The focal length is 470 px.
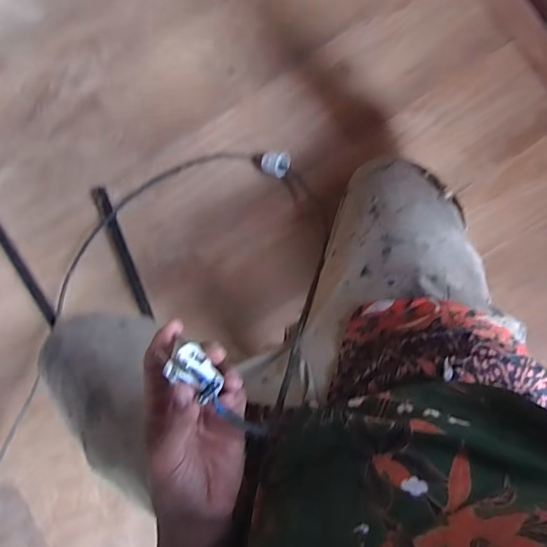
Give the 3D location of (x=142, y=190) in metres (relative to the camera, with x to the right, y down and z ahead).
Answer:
(-0.231, -0.147, 0.849)

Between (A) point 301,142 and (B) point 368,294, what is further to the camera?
(A) point 301,142

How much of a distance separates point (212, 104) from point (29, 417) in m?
0.628

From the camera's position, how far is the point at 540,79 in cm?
76.1

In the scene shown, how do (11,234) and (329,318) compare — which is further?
(11,234)

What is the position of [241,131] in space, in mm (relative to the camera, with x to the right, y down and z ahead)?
(-55, -247, 828)

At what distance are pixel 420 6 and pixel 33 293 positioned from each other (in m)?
0.826

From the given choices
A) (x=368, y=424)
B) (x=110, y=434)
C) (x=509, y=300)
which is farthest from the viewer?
(x=509, y=300)

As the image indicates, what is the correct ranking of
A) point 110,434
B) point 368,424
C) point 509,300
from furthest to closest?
point 509,300 > point 110,434 > point 368,424

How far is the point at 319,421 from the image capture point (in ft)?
1.247

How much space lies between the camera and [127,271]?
0.849 metres

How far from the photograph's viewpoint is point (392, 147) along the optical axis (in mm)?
795

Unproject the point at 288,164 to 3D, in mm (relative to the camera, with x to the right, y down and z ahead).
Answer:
(27, -186, 806)

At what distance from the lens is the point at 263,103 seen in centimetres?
83.5

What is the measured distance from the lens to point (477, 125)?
77.3cm

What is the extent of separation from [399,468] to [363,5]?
2.538ft

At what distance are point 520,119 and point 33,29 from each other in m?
0.880

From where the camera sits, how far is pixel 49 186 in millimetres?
856

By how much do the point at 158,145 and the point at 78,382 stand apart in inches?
18.04

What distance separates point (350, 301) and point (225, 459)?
0.767ft

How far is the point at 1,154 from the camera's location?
0.881 meters

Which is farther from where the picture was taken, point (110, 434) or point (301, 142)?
point (301, 142)

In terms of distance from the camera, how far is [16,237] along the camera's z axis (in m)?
0.836
